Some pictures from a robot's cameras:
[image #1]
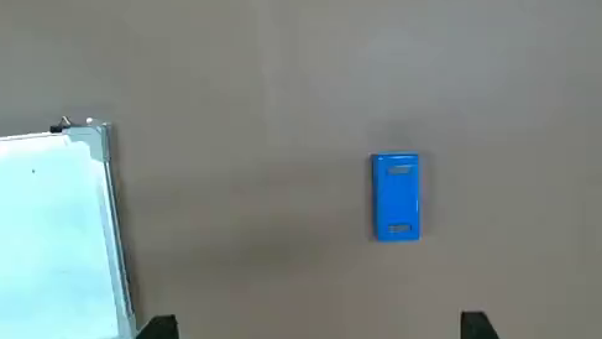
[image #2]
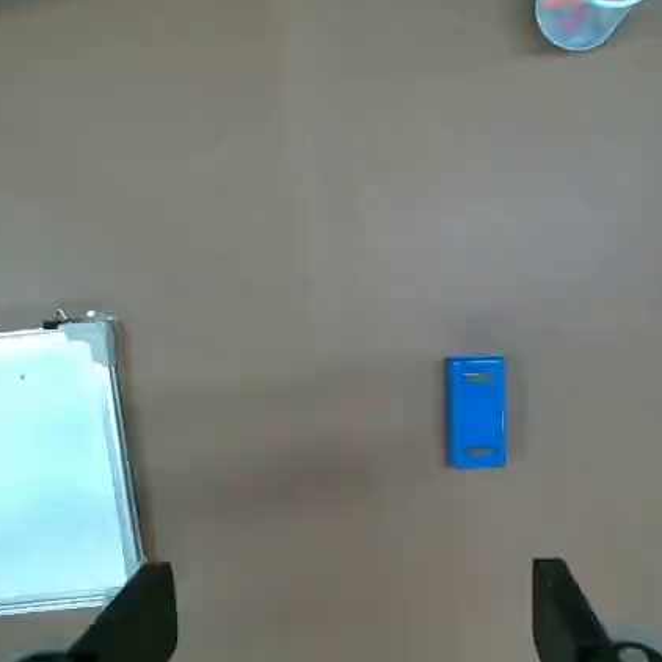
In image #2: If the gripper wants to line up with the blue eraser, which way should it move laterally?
Right
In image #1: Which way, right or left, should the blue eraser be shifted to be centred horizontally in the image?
Left
